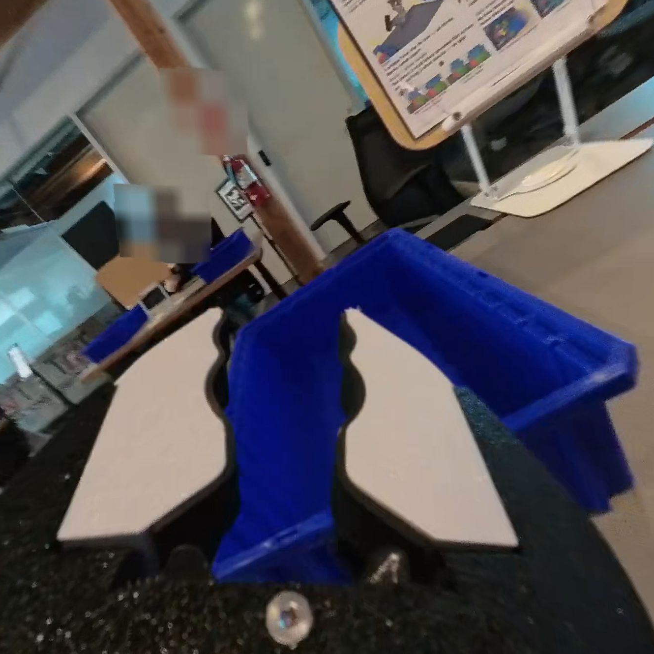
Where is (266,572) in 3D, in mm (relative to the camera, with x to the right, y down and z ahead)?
(-37, 148, 229)

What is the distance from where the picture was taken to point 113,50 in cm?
326.9

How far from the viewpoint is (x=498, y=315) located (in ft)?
0.972

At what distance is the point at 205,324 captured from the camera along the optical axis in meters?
0.114

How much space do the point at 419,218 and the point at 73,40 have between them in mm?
3439

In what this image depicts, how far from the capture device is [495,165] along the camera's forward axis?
10.763 feet

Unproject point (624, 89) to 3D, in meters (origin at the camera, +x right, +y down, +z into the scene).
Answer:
(2.019, -1.625, 3.046)

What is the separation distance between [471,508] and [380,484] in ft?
0.049

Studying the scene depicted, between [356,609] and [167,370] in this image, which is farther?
[167,370]

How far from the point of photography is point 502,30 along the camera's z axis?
1.929 ft

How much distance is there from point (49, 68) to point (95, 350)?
9.467 feet

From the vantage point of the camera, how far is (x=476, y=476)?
7.5 cm

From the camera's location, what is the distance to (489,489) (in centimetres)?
7.3

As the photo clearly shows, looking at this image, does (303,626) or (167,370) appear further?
(167,370)

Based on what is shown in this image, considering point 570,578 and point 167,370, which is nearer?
point 570,578

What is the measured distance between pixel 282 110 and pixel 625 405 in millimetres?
3986

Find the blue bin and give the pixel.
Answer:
(451,329)

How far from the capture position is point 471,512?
6.8 cm
